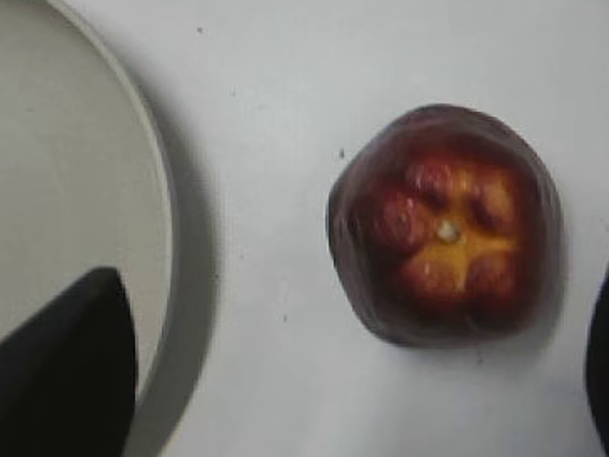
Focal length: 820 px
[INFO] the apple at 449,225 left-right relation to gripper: Right.
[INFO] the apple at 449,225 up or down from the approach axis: Down.
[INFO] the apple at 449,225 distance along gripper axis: 7 cm.
